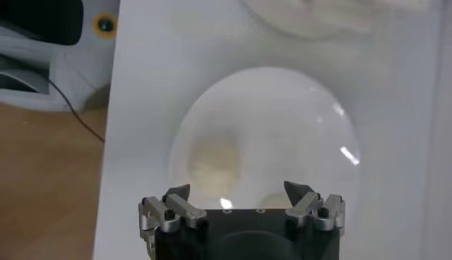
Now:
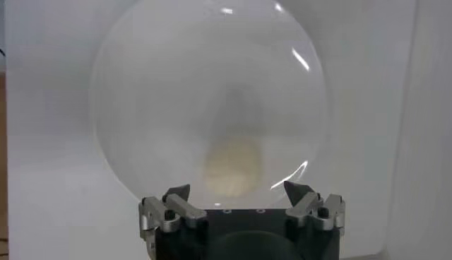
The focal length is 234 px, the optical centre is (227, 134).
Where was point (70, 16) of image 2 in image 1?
[156, 96]
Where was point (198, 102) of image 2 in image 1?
[250, 164]
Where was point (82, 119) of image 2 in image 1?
[157, 178]
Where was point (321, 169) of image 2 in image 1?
[354, 223]
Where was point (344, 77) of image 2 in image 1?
[373, 141]
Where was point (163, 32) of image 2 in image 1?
[227, 108]
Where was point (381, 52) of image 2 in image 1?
[406, 119]
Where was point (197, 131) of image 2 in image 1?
[248, 188]
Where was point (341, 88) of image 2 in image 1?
[371, 151]
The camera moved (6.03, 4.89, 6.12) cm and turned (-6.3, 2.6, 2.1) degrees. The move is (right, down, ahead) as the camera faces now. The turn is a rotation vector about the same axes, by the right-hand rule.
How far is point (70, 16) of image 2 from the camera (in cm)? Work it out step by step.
In image 1: (156, 96)
Lens distortion: small
With the camera's turn undone = (156, 96) rotated by (6.3, -2.6, -2.1) degrees = (140, 71)
Shift in x = 140 - 70 = 70 px
Pixels from centre = 140 - 227 = -87 px
Depth = (focal length * move right - pixels from centre * move ahead) / shift = (234 * 6.03 - (-87) * 6.12) / 70 = (1411.02 - (-532.44)) / 70 = 1943.46 / 70 = 27.8 cm
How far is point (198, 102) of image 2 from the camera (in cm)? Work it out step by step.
In image 1: (250, 164)
Lens distortion: small
With the camera's turn undone = (250, 164) rotated by (6.3, -2.6, -2.1) degrees = (240, 137)
Shift in x = 240 - 198 = 42 px
Pixels from centre = 240 - 227 = 13 px
Depth = (focal length * move right - pixels from centre * move ahead) / shift = (234 * 6.03 - 13 * 6.12) / 42 = (1411.02 - 79.56) / 42 = 1331.46 / 42 = 31.7 cm
